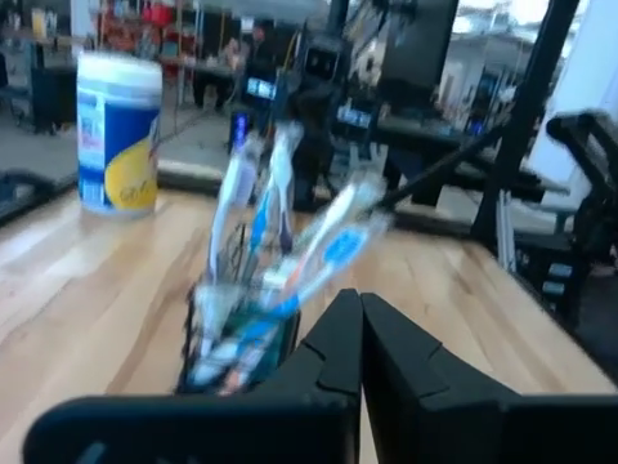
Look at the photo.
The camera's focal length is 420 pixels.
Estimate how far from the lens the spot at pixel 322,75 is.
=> Roughly 550 mm.
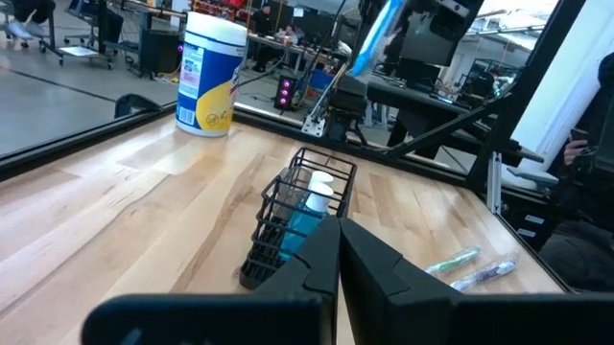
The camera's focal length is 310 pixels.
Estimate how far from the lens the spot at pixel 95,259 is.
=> Roughly 297 mm.
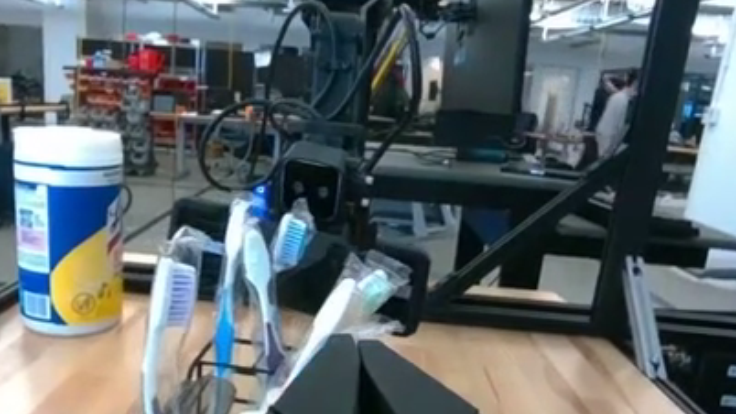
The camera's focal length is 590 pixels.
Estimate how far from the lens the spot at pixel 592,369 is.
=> Roughly 689 mm.
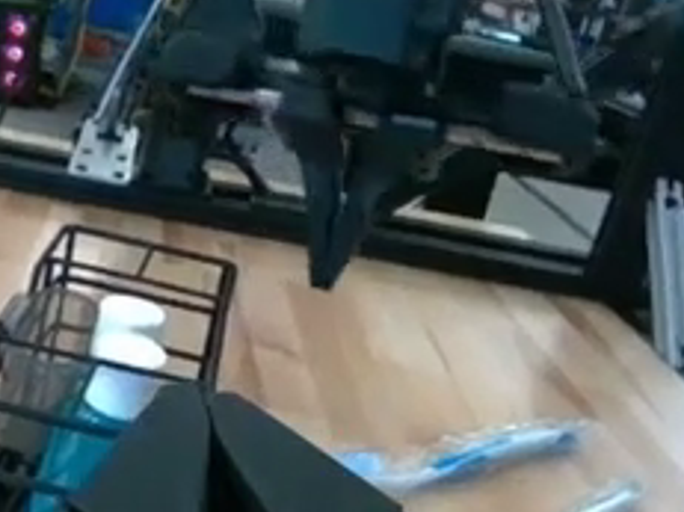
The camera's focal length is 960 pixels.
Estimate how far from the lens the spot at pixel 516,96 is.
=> Roughly 417 mm.
